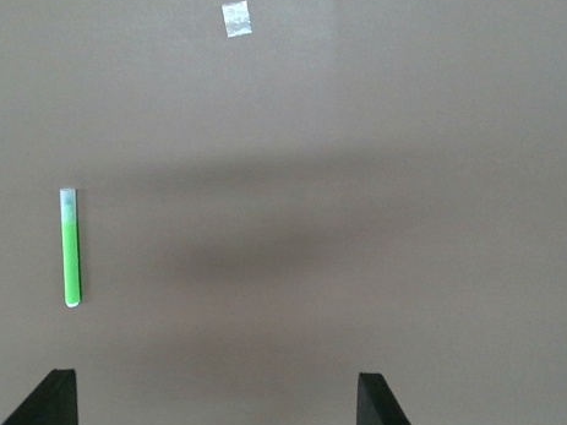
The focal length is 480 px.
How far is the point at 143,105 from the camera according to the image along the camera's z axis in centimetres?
46.3

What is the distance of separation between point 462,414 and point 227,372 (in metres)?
0.279

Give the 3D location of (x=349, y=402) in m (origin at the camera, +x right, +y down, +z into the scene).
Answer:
(0.076, 0.221, 0.563)

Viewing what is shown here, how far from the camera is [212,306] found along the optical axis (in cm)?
52.5

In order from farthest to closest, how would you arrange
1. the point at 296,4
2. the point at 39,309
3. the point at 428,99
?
the point at 39,309 > the point at 428,99 > the point at 296,4

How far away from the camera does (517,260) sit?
52.4cm

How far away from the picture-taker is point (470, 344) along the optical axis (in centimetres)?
54.8

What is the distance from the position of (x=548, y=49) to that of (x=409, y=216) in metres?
0.204

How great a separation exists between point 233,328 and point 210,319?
0.093ft

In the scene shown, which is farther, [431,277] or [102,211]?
[431,277]

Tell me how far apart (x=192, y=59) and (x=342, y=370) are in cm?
37.7

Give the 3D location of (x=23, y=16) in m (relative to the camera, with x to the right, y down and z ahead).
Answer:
(-0.251, -0.190, 0.435)

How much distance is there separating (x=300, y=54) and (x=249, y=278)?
239mm

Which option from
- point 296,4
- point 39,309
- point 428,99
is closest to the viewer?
point 296,4

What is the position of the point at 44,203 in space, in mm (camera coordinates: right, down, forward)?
(-254, -9, 486)

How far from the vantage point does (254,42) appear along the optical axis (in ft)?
1.484

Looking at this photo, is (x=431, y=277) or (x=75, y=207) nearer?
(x=75, y=207)

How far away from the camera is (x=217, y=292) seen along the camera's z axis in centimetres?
52.0

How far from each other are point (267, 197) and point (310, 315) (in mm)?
142

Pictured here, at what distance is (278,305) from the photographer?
1.730ft

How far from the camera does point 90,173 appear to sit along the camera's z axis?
479 mm

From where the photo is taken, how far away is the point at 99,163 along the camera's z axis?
0.477m

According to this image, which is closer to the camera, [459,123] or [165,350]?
[459,123]
